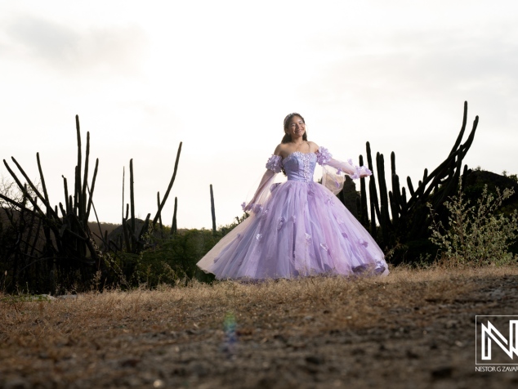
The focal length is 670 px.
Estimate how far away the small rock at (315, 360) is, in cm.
363.5
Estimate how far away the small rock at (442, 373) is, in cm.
324.6
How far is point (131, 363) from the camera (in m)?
3.84
